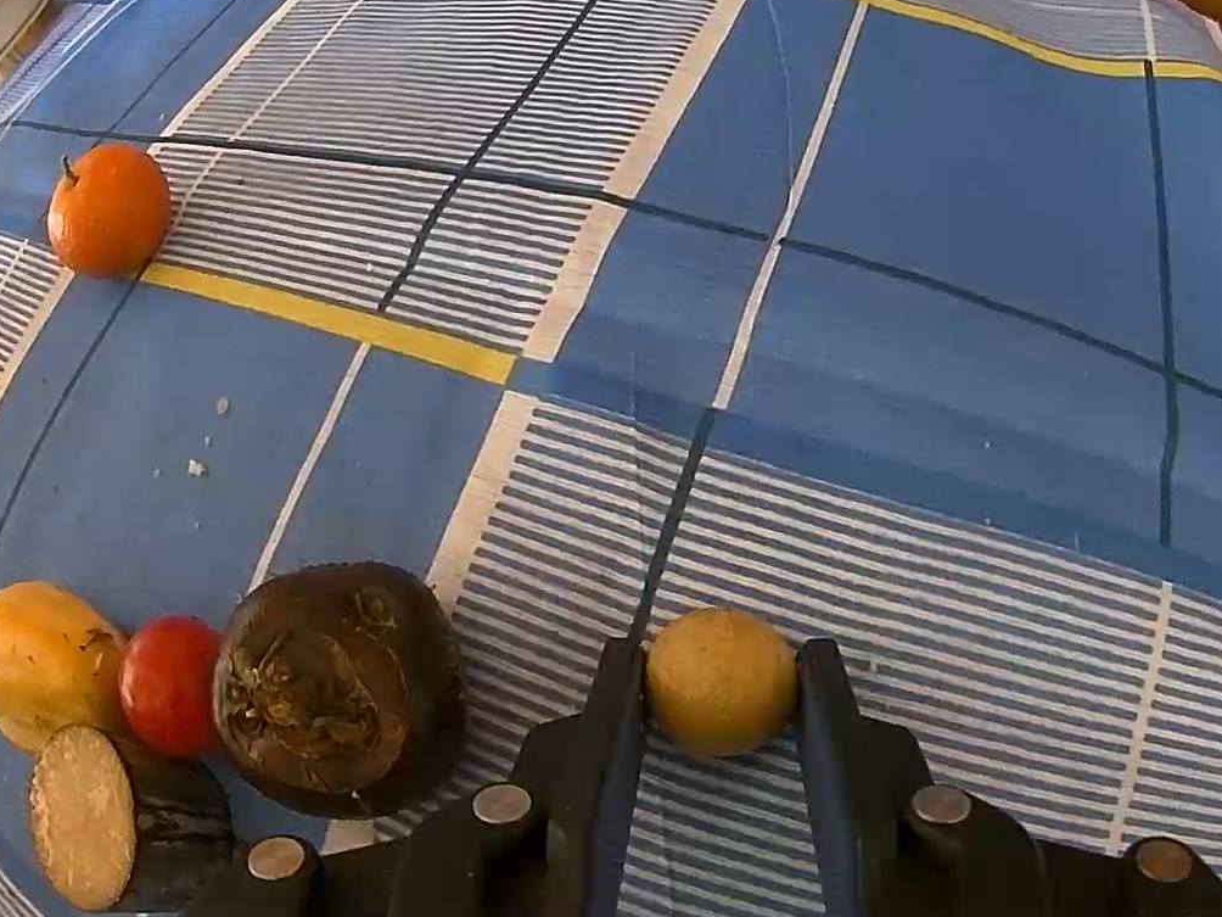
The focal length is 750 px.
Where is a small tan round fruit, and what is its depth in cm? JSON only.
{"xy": [717, 669], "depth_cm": 10.9}
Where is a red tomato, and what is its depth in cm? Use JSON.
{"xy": [169, 658], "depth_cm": 10.2}
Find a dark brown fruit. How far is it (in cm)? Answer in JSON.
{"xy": [338, 680], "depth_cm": 10.0}
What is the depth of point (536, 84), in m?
0.183
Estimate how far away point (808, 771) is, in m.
0.098
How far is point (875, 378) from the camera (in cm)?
14.5
